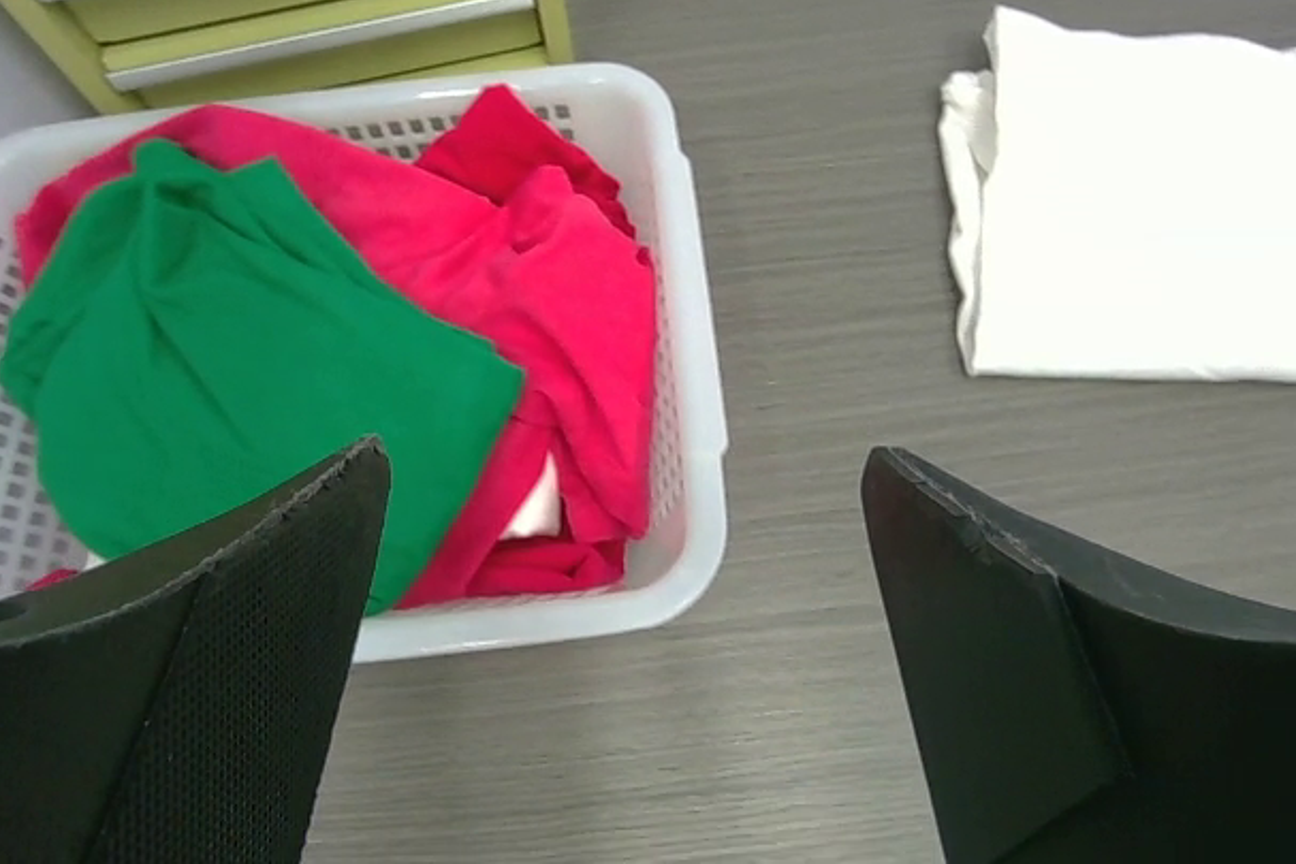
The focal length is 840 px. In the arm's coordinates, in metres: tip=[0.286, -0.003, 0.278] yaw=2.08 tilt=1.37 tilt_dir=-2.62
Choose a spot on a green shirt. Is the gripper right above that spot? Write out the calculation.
Green shirt: at (206, 342)
Spot straight below the gripper: (665, 627)
Gap right in the picture ≈ -0.184 m
Gap up in the picture ≈ 0.113 m
Picture right, in the arm's axes = (cos(yaw), sin(yaw)) = (cos(2.08), sin(2.08)) = (-0.487, 0.873)
Picture up, in the arm's axes = (-sin(yaw), cos(yaw)) = (-0.873, -0.487)
Move = gap right × picture right + gap up × picture up = -0.184 × (-0.487, 0.873) + 0.113 × (-0.873, -0.487) = (-0.009, -0.216) m
New position = tip + move = (0.286, -0.003) + (-0.009, -0.216) = (0.277, -0.219) m
Distance to move = √((-0.009)² + (-0.216)²) = 0.216 m
Lined up (within 0.02 m)? 0.216 ≥ 0.02, so no
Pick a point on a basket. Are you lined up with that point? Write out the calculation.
Basket: at (609, 107)
Spot straight below the gripper: (665, 627)
Gap right in the picture ≈ -0.023 m
Gap up in the picture ≈ 0.244 m
Picture right, in the arm's axes = (cos(yaw), sin(yaw)) = (cos(2.08), sin(2.08)) = (-0.487, 0.873)
Picture up, in the arm's axes = (-sin(yaw), cos(yaw)) = (-0.873, -0.487)
Move = gap right × picture right + gap up × picture up = -0.023 × (-0.487, 0.873) + 0.244 × (-0.873, -0.487) = (-0.202, -0.139) m
New position = tip + move = (0.286, -0.003) + (-0.202, -0.139) = (0.084, -0.142) m
Distance to move = √((-0.202)² + (-0.139)²) = 0.245 m
Lined up (within 0.02 m)? 0.245 ≥ 0.02, so no
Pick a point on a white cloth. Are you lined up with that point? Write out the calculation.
White cloth: at (1141, 182)
Spot straight below the gripper: (665, 627)
Gap right in the picture ≈ 0.258 m
Gap up in the picture ≈ 0.238 m
Picture right, in the arm's axes = (cos(yaw), sin(yaw)) = (cos(2.08), sin(2.08)) = (-0.487, 0.873)
Picture up, in the arm's axes = (-sin(yaw), cos(yaw)) = (-0.873, -0.487)
Move = gap right × picture right + gap up × picture up = 0.258 × (-0.487, 0.873) + 0.238 × (-0.873, -0.487) = (-0.333, 0.109) m
New position = tip + move = (0.286, -0.003) + (-0.333, 0.109) = (-0.047, 0.106) m
Distance to move = √((-0.333)² + 0.109²) = 0.350 m
Lined up (within 0.02 m)? 0.350 ≥ 0.02, so no
